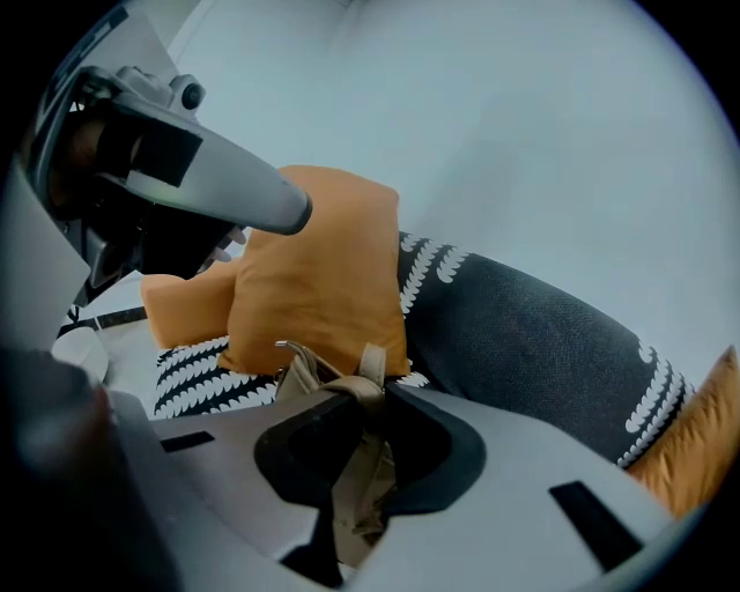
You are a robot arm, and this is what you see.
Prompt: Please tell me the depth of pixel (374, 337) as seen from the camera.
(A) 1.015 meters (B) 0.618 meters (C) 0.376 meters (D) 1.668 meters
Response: C

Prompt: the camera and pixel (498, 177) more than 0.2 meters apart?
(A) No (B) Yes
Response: B

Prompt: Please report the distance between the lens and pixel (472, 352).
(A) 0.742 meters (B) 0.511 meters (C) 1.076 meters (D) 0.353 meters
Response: D

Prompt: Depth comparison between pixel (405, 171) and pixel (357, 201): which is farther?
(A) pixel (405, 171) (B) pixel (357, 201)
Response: A

